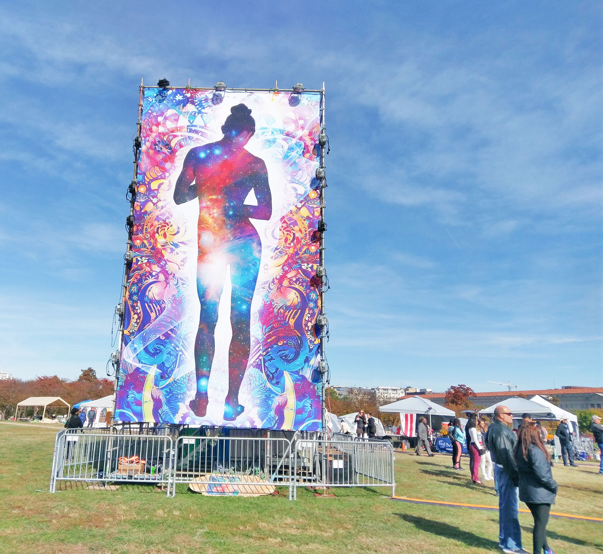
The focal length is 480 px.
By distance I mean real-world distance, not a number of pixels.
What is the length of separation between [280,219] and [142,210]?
14.7 ft

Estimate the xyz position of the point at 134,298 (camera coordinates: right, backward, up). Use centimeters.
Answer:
(-517, -1489, -67)

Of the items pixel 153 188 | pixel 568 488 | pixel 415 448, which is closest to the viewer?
pixel 568 488

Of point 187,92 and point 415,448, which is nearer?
point 187,92

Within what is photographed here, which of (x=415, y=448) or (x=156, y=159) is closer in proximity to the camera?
(x=156, y=159)

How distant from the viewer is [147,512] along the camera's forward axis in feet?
29.1

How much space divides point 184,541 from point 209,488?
150 inches

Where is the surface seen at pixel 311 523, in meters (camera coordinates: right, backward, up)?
(0.17, -8.47, -4.35)

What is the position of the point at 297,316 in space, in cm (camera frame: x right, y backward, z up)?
(-13, -1497, -123)

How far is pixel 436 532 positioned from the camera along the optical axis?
26.0 ft

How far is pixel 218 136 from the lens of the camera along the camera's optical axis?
53.5 ft

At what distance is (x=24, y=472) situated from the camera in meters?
13.2

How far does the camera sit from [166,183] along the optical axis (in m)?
15.8

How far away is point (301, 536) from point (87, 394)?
231 feet

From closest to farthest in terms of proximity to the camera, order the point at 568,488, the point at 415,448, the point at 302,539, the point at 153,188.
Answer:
the point at 302,539
the point at 568,488
the point at 153,188
the point at 415,448

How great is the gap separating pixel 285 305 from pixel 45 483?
7.81m

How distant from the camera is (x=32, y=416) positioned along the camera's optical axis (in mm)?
57531

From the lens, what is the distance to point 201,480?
10758 millimetres

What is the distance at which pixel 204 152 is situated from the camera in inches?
633

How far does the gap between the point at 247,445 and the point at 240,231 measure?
6636mm

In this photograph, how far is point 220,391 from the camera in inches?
563

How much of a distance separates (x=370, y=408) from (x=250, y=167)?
203 feet

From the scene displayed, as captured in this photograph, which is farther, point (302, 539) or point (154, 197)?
point (154, 197)
